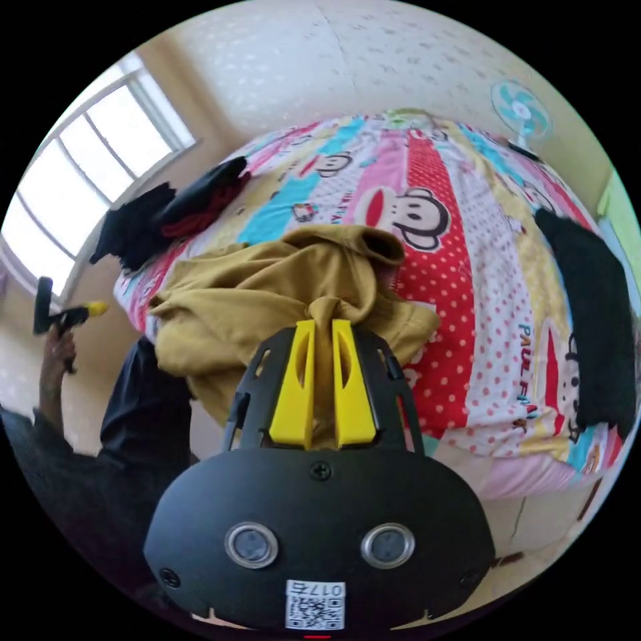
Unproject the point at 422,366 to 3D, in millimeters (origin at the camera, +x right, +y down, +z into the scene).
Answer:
(108, 43, 184)

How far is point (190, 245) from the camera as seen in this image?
45.0 centimetres

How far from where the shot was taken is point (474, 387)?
0.524 ft

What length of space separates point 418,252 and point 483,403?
22.5cm

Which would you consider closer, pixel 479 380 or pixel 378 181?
pixel 479 380

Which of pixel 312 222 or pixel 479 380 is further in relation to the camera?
pixel 312 222

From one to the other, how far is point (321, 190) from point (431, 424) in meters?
0.517

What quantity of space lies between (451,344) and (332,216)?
0.307m

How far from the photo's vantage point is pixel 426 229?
268 mm

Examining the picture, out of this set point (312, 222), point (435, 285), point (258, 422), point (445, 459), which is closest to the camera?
point (258, 422)

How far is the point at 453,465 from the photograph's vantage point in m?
0.138

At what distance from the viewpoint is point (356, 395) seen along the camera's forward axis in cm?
7.3

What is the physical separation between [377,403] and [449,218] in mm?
373

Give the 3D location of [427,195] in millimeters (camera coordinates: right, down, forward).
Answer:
(225, -280, 306)

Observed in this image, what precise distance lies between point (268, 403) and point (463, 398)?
199mm

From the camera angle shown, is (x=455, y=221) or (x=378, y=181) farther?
(x=378, y=181)

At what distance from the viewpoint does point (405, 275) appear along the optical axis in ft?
0.787

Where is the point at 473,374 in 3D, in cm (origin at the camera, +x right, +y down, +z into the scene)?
(16.8, 5.3, 16.6)

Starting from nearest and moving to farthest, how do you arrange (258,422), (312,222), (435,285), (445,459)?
1. (258,422)
2. (445,459)
3. (435,285)
4. (312,222)

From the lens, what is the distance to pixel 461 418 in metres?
0.147

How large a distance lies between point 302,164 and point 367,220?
44.5 centimetres

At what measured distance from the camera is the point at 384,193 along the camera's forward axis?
1.097 feet

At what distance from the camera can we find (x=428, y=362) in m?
0.184
